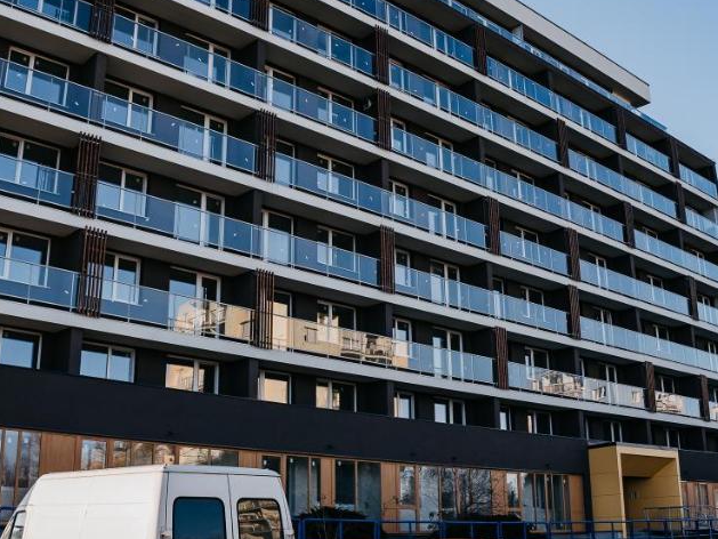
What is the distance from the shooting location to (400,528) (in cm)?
2874

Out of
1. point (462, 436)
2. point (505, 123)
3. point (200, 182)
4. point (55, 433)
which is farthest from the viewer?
point (505, 123)

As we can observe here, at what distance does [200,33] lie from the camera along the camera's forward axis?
94.4 ft

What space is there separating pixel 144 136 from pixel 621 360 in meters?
25.9

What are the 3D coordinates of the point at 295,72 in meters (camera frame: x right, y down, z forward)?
(-2.21, -6.78, 31.51)

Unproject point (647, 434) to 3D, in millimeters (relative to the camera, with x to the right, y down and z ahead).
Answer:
(13007, 7409, 42582)

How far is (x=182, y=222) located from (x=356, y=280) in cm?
685

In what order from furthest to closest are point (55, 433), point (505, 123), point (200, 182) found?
point (505, 123) → point (200, 182) → point (55, 433)

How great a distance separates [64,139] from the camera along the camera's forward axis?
24.2 metres

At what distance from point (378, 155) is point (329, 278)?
5.48 metres

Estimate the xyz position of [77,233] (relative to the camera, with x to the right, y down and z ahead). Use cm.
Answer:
(-729, -94, 2362)

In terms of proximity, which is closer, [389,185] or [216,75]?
[216,75]

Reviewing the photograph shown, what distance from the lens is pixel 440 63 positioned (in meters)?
36.8

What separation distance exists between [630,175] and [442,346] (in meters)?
20.1

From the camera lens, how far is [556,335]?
38585mm

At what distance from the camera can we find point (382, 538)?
82.3 feet

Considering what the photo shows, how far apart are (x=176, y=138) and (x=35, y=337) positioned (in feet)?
22.3

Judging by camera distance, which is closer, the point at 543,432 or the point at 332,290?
the point at 332,290

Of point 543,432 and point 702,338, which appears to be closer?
point 543,432

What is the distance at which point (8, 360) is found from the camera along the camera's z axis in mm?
22816

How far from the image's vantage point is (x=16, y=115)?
75.2ft

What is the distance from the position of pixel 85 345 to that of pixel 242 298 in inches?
194

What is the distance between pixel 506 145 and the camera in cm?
3873
